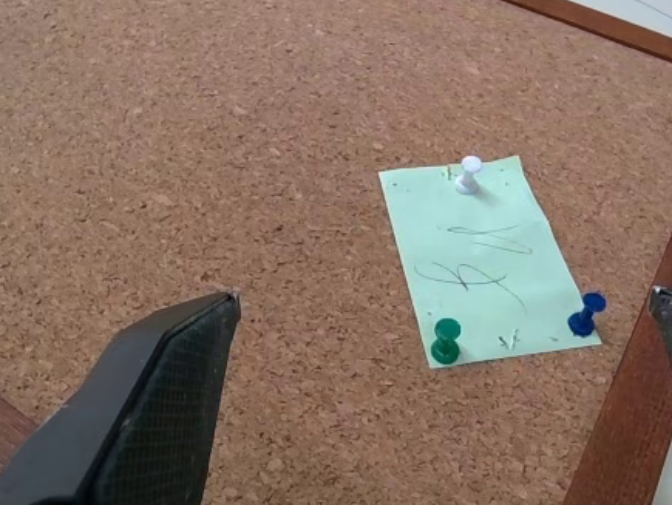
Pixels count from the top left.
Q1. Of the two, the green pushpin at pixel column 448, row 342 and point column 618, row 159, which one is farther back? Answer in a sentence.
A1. Of the two, the green pushpin at pixel column 448, row 342 and point column 618, row 159, the farther is point column 618, row 159.

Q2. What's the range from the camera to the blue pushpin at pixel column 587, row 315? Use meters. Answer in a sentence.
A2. The depth at the blue pushpin at pixel column 587, row 315 is 0.165 m.

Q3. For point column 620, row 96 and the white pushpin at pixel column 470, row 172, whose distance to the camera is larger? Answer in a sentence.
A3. Seen from the camera, of point column 620, row 96 and the white pushpin at pixel column 470, row 172 the further one is point column 620, row 96.

